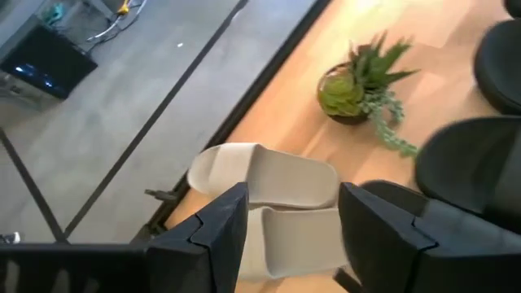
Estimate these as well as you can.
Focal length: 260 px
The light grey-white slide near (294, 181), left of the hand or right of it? right
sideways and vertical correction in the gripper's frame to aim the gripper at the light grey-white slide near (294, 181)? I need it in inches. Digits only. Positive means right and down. (1.5, 5.4)
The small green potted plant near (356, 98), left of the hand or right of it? right
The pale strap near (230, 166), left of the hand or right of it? left
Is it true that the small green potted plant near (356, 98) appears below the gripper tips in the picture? Nope.
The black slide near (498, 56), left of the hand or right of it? right
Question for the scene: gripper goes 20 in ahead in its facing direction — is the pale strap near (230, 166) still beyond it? Nope.
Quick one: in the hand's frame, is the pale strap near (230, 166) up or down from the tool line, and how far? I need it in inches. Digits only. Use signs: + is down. 4.6
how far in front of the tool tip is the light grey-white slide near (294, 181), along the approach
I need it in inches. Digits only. 11.1
